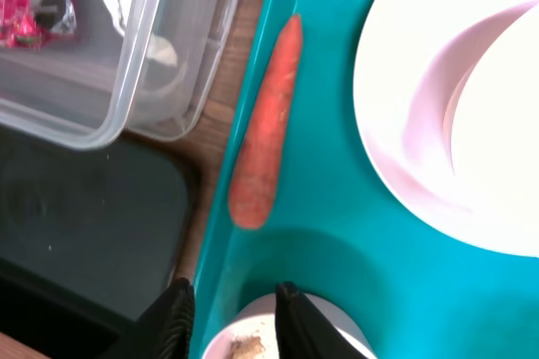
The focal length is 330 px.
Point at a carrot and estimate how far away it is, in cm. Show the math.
Position in the image: (256, 175)
Edges: (245, 227), (283, 29)
Size in pixels = √((283 - 245)² + (227 - 29)²) = 202 px
Physical size ≈ 12.0 cm
Distance from the camera = focal length · physical size / size in pixels = 330 · 12.0 / 202 = 19.6 cm
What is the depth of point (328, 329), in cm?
6.5
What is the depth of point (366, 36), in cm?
16.9
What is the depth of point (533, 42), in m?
0.164
